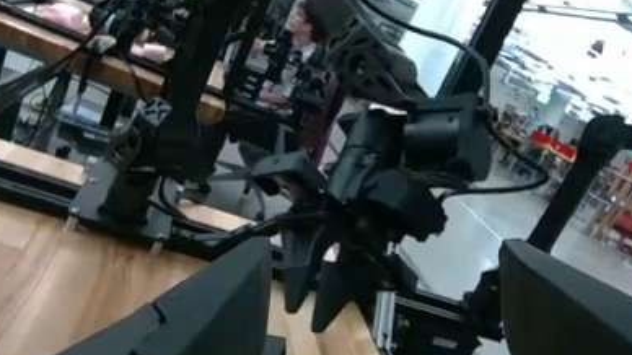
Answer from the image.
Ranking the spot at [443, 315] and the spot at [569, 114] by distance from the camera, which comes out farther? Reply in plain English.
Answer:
The farther one is the spot at [569, 114].
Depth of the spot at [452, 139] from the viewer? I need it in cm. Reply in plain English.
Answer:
The camera is 45.7 cm from the spot at [452, 139].
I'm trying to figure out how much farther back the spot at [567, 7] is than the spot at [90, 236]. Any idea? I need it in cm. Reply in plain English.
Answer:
Depth difference is 387.5 cm.
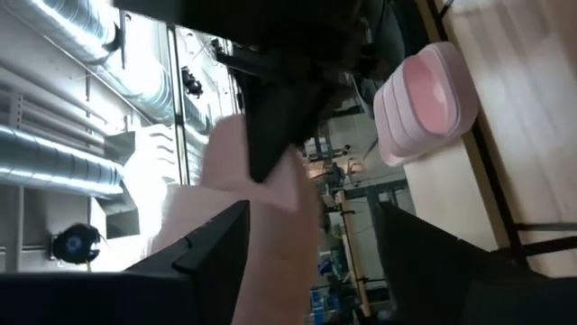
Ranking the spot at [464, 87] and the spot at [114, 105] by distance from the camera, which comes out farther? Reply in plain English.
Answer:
The farther one is the spot at [114, 105].
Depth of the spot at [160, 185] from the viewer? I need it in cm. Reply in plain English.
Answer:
The camera is 304.5 cm from the spot at [160, 185].
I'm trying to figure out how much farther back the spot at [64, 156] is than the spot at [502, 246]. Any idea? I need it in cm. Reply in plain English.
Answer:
Depth difference is 162.9 cm.
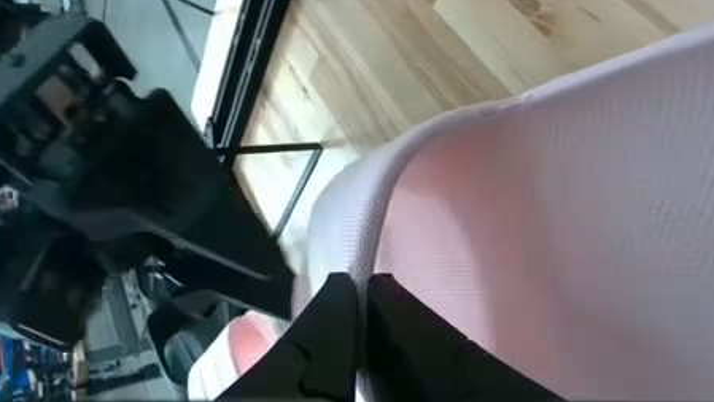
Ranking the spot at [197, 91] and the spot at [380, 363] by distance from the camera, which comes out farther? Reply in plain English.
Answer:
The farther one is the spot at [197, 91].
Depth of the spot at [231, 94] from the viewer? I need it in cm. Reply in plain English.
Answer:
The camera is 73.3 cm from the spot at [231, 94].
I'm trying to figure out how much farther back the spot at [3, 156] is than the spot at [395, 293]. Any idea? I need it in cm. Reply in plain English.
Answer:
Depth difference is 6.9 cm.
